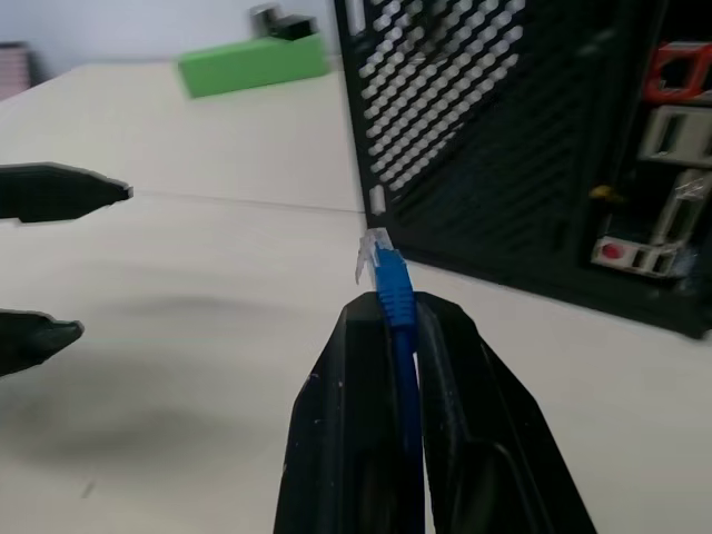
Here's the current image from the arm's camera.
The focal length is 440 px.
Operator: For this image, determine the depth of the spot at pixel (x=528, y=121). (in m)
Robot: 0.193 metres.
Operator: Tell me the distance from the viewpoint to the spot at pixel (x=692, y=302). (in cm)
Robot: 21.0 centimetres.
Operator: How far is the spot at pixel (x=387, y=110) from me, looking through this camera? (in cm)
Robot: 22.6 centimetres.
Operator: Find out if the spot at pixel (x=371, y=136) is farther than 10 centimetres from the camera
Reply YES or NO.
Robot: YES.
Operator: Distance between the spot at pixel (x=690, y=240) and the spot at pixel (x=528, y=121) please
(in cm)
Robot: 8.9 centimetres.
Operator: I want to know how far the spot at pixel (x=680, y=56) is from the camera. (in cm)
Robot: 15.5 centimetres.
